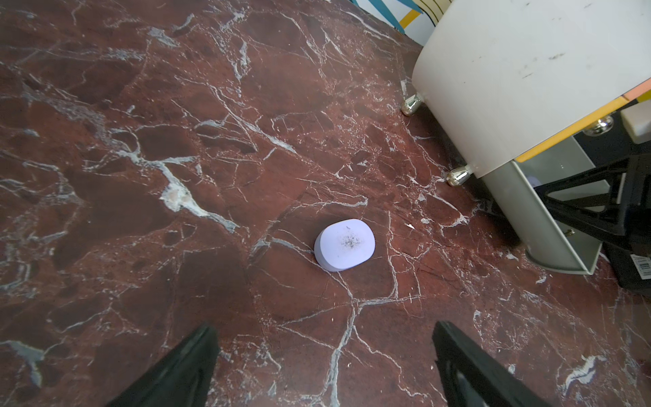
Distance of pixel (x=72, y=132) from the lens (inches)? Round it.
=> 7 inches
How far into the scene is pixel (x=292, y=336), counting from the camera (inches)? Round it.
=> 7 inches
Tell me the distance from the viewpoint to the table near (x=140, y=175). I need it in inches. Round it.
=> 8 inches
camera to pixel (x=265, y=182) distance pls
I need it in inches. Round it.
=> 9 inches
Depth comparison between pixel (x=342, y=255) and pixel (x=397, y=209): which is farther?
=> Pixel (x=397, y=209)
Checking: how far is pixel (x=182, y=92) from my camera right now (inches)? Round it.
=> 9 inches
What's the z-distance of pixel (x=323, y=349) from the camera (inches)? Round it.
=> 8 inches
